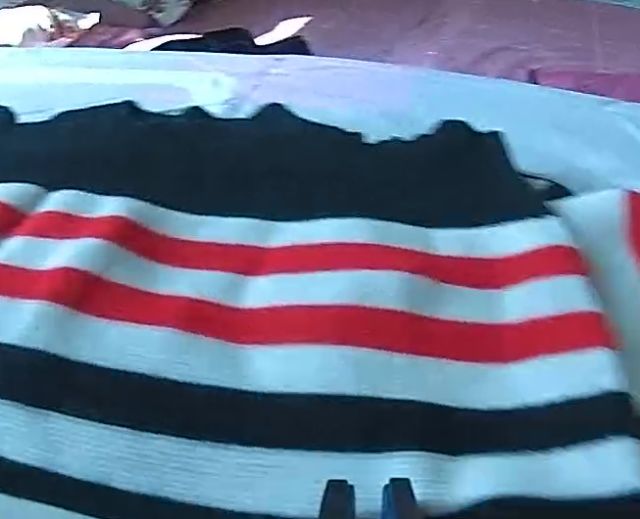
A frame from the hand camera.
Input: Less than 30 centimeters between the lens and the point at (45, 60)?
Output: No
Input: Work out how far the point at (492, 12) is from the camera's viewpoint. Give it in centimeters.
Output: Around 163.1 centimeters
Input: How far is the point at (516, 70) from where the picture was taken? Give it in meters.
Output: Around 1.223 meters
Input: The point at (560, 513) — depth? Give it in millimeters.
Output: Around 155 millimeters
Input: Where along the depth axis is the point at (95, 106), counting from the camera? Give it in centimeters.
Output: Around 44.0 centimeters
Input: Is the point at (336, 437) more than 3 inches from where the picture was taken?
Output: Yes
